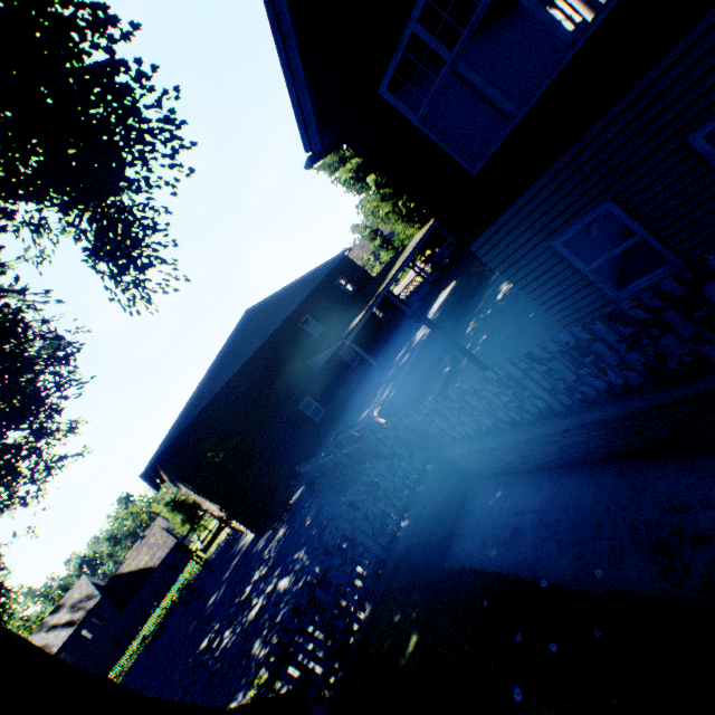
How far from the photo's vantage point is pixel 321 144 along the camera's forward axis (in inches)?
251

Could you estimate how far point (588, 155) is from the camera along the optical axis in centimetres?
505

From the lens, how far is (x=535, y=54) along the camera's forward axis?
12.5 meters

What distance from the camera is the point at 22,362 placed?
13.4 meters

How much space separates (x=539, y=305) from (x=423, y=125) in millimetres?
3937

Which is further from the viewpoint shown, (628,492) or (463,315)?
(463,315)

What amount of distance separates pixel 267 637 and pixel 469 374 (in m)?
9.77

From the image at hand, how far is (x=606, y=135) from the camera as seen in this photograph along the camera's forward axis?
481cm

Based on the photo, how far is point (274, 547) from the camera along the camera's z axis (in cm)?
1536

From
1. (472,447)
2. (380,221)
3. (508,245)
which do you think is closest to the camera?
(508,245)

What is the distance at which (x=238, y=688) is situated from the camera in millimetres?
8992

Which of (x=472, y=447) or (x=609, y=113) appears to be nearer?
(x=609, y=113)

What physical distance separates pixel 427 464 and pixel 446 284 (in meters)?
4.31

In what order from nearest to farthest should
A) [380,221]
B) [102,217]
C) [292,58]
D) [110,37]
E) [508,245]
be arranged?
[292,58], [508,245], [110,37], [102,217], [380,221]

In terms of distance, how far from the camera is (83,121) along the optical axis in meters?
10.5

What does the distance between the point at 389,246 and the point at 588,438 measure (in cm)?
5977

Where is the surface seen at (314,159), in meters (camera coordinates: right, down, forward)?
(-0.79, -3.63, 6.54)

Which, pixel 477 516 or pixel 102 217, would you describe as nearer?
pixel 477 516

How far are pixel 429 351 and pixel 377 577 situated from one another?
10526mm

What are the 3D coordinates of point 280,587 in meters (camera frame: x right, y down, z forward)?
(-2.42, 7.26, 11.30)

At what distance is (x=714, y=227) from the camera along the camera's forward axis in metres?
4.93

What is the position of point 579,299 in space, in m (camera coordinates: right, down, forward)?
(4.10, -1.06, 6.61)

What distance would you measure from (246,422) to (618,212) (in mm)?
20133
